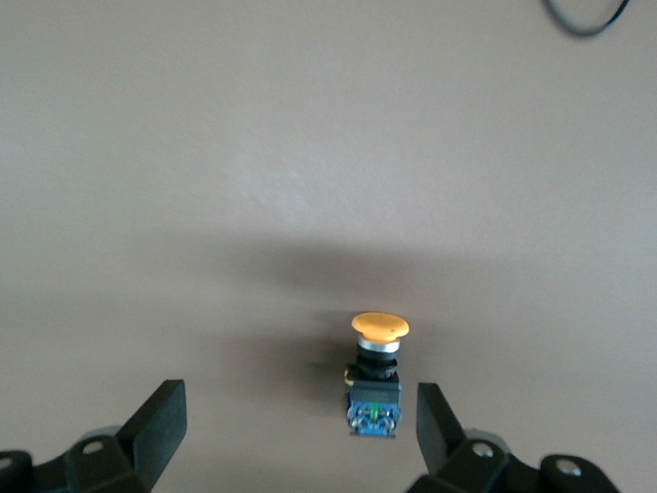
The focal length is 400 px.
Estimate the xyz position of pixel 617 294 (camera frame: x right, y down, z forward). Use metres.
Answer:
(0.209, 0.034, 0.286)

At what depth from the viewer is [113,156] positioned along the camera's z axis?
0.285 metres

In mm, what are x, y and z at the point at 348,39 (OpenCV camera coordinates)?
(12, -146, 276)

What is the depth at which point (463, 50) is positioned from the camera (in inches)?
10.83

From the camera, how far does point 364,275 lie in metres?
0.289

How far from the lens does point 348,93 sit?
0.915 feet

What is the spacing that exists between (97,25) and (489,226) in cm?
31.3

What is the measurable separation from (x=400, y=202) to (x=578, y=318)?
156mm

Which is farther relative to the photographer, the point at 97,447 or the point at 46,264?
the point at 46,264

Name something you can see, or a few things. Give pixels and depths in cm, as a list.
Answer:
- yellow-capped black button (376, 371): 26.3 cm

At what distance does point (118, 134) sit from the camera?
283 mm

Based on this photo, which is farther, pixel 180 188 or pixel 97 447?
pixel 180 188

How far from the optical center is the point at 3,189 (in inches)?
11.33

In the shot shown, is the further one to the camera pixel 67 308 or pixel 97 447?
pixel 67 308

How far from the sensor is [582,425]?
11.59 inches

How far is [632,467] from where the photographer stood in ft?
0.972

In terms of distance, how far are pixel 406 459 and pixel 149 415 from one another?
0.236 m

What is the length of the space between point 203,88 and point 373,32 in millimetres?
125
